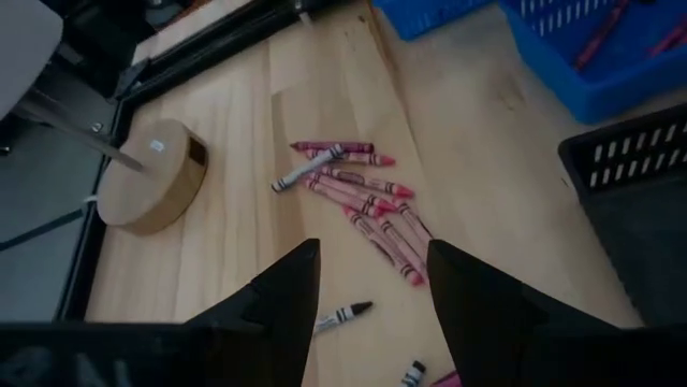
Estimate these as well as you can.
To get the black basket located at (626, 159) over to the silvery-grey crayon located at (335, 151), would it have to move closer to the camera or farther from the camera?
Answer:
farther
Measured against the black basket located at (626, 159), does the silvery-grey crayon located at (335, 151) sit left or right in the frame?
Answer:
left
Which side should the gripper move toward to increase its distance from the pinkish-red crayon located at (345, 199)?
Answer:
right
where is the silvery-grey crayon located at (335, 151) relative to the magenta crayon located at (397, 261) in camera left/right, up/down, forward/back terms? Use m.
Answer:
left by 0.047 m / up by 0.087 m / forward by 0.061 m
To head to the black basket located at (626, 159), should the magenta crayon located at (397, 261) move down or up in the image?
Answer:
up
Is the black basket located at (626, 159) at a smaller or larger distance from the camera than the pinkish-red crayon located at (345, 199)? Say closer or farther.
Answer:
closer
